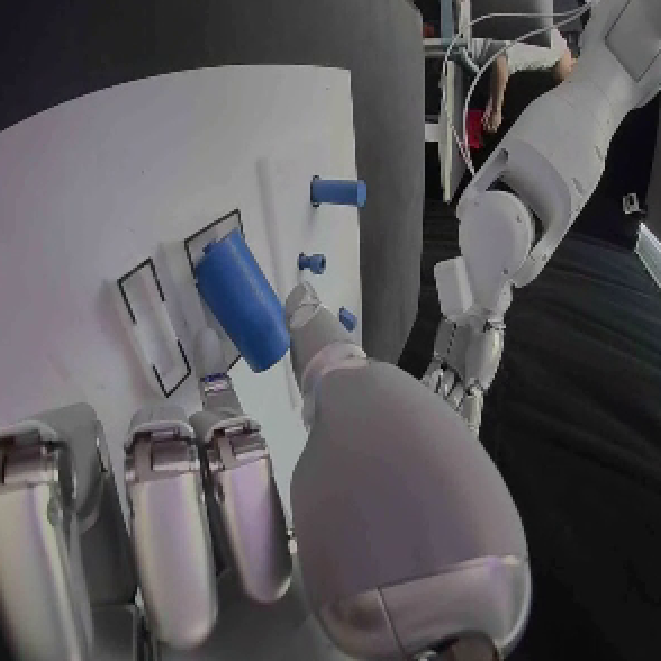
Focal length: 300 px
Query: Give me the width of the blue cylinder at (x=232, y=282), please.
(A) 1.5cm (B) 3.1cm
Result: B
